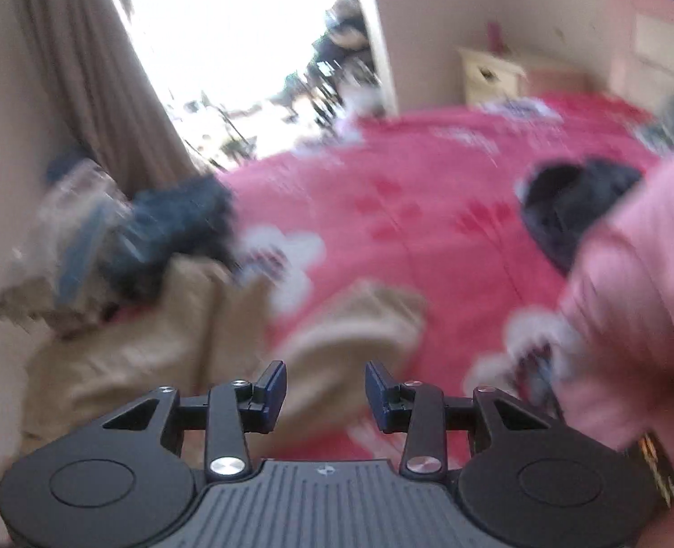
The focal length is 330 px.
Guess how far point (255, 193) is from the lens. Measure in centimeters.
74.2cm

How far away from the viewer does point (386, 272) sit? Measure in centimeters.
48.1cm

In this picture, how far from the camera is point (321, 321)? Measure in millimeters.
440mm

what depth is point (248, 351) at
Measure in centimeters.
43.0cm

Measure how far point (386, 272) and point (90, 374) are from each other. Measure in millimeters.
511mm

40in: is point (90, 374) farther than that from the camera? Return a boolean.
false

